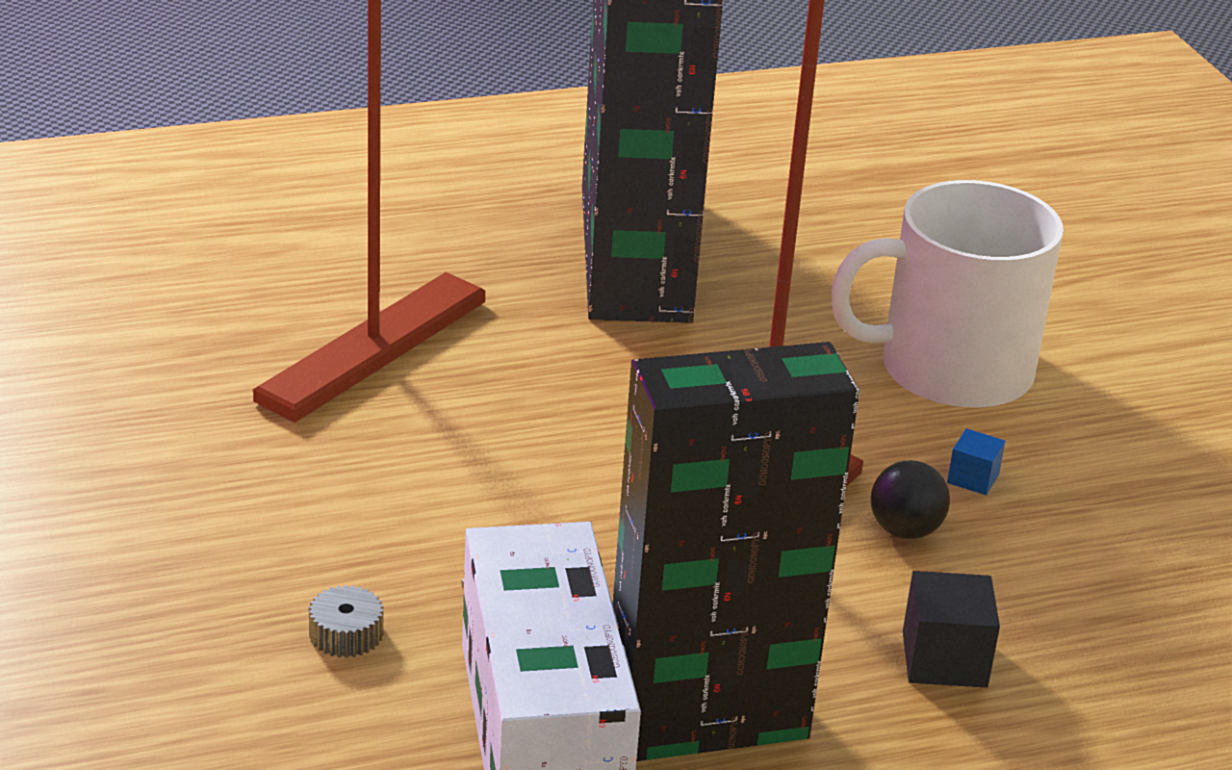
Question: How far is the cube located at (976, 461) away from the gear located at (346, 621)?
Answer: I get 13.6 inches.

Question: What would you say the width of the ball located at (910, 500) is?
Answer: Roughly 1.5 inches.

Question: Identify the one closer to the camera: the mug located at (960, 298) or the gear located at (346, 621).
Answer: the gear

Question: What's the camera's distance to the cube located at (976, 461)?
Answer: Maybe 47.7 inches.

